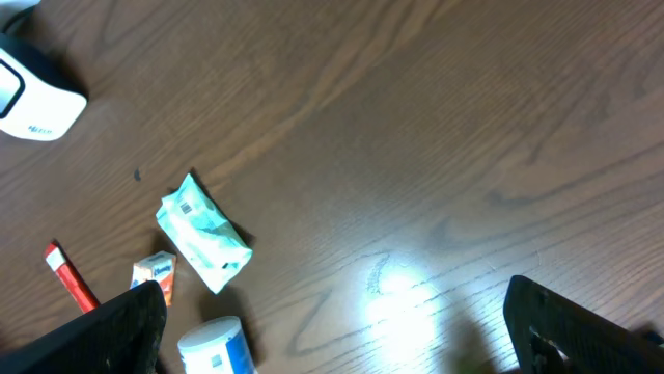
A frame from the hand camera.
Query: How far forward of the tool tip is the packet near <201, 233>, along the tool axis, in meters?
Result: 0.276 meters.
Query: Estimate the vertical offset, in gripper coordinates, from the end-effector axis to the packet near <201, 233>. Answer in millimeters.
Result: Down: 152 millimeters.
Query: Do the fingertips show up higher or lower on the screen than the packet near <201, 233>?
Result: Lower.
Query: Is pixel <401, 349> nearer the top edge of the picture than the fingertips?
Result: No.
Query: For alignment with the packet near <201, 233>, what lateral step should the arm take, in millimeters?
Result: Left: 157 millimeters.
